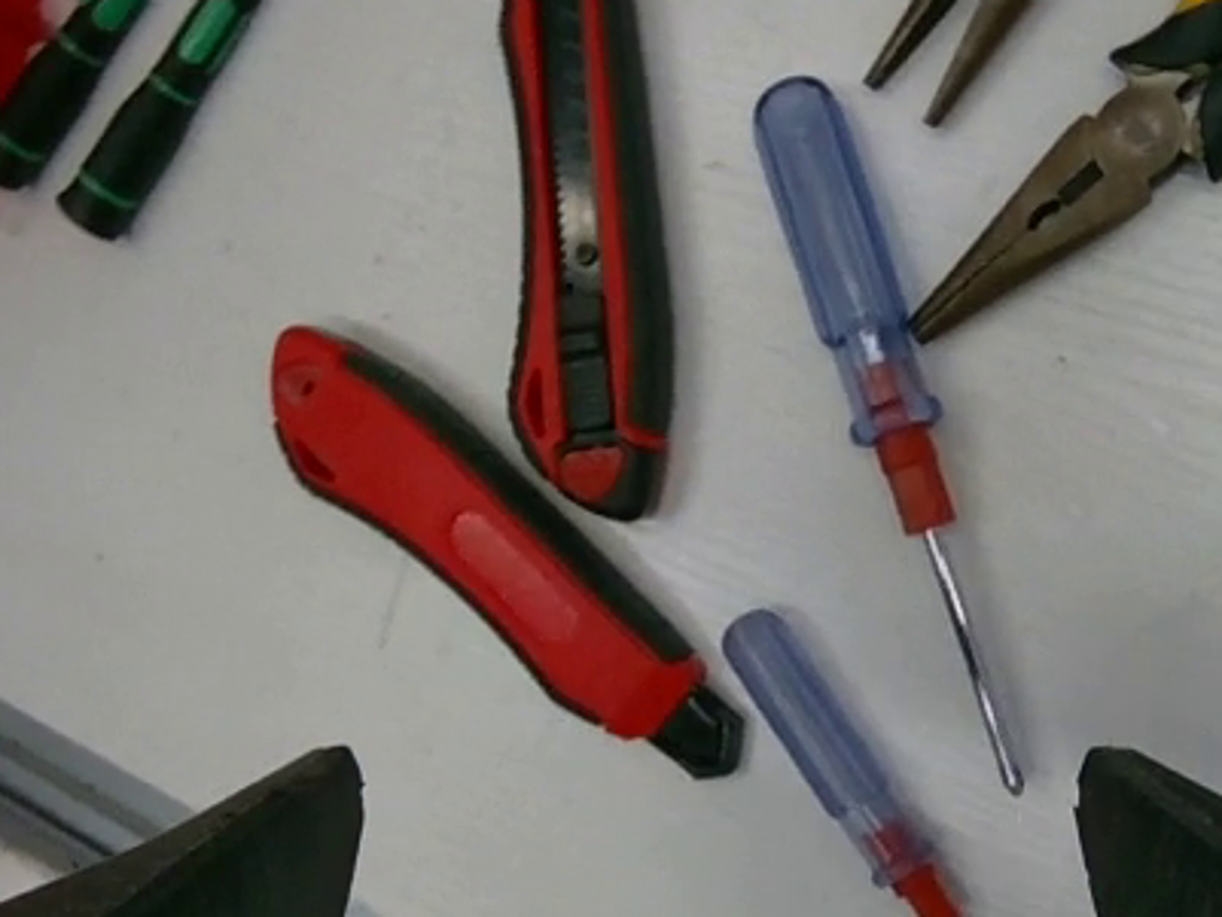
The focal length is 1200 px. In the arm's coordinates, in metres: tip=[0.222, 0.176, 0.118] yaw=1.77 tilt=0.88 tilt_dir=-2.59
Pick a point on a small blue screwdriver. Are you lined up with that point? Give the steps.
Small blue screwdriver: at (854, 772)
Going straight down, the gripper lands at: (944, 682)
Error right in the picture: about -0.018 m
Error up in the picture: about -0.021 m
Picture right, in the arm's axes = (cos(yaw), sin(yaw)) = (cos(1.77), sin(1.77)) = (-0.198, 0.980)
Picture up, in the arm's axes = (-sin(yaw), cos(yaw)) = (-0.980, -0.198)
Move = error right * picture right + error up * picture up = -0.018 * (-0.198, 0.980) + (-0.021) * (-0.980, -0.198) = (0.024, -0.013) m
Goal = tip + move = (0.222, 0.176) + (0.024, -0.013) = (0.246, 0.163) m
Distance to move = sqrt(0.024^2 + (-0.013)^2) = 0.027 m
Lined up (within 0.02 m)? 0.027 >= 0.02, so no
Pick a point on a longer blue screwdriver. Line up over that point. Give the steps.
Longer blue screwdriver: at (873, 376)
Going straight down, the gripper lands at: (944, 682)
Error right in the picture: about -0.012 m
Error up in the picture: about 0.067 m
Picture right, in the arm's axes = (cos(yaw), sin(yaw)) = (cos(1.77), sin(1.77)) = (-0.198, 0.980)
Picture up, in the arm's axes = (-sin(yaw), cos(yaw)) = (-0.980, -0.198)
Move = error right * picture right + error up * picture up = -0.012 * (-0.198, 0.980) + 0.067 * (-0.980, -0.198) = (-0.063, -0.025) m
Goal = tip + move = (0.222, 0.176) + (-0.063, -0.025) = (0.159, 0.151) m
Distance to move = sqrt((-0.063)^2 + (-0.025)^2) = 0.068 m
Lined up before moving (within 0.02 m)? 0.068 >= 0.02, so no
